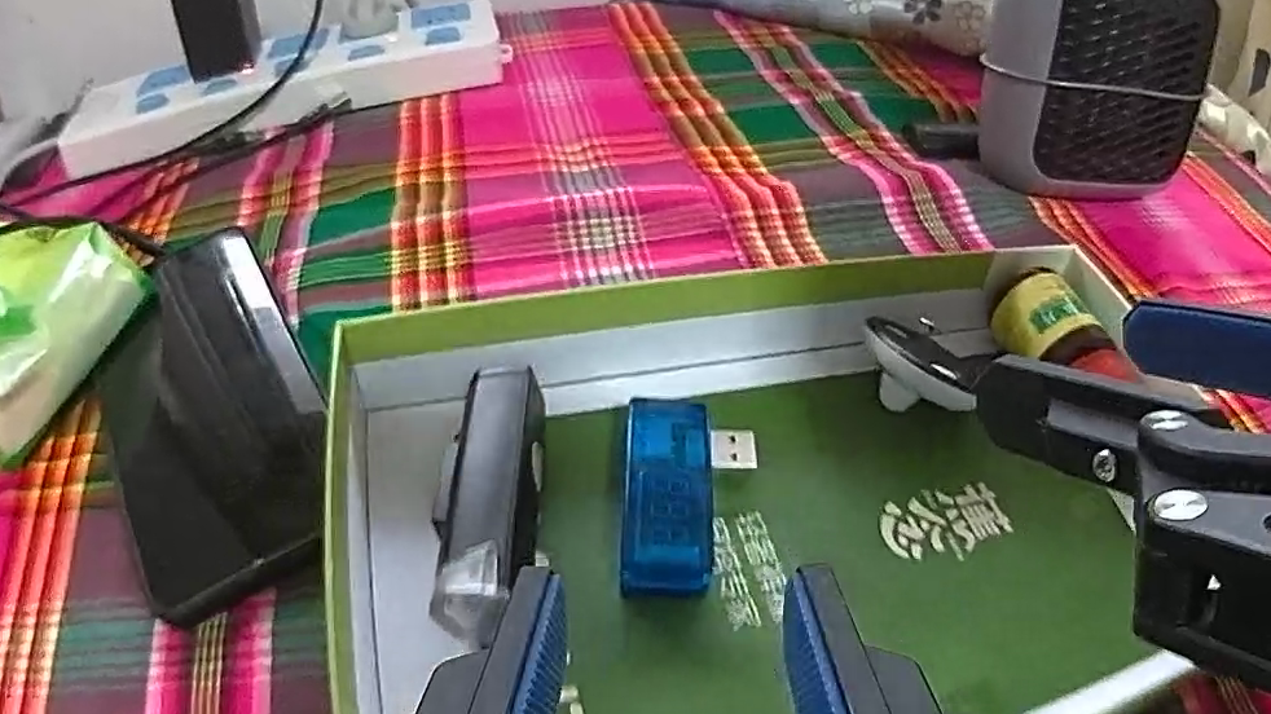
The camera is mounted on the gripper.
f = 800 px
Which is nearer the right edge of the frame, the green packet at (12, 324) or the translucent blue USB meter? the translucent blue USB meter
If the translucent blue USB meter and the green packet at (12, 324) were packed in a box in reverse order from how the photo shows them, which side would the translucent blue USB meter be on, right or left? left
